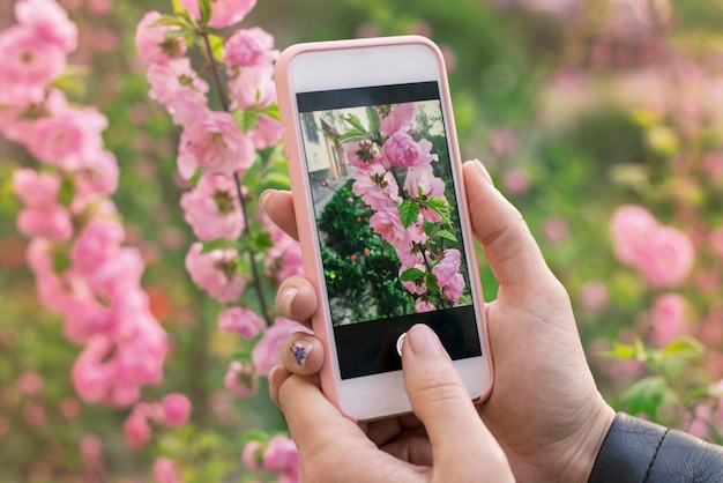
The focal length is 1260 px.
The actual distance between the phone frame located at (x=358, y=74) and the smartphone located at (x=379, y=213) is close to 5.3 centimeters.
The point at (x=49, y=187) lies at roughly 63.8 centimeters from the camera.
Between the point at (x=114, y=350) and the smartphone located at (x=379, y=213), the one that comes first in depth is the smartphone located at (x=379, y=213).
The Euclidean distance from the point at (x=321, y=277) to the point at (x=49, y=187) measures 23.4 centimeters.
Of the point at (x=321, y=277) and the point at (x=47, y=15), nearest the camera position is the point at (x=321, y=277).
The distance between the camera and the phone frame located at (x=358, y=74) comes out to 47.1 centimeters.
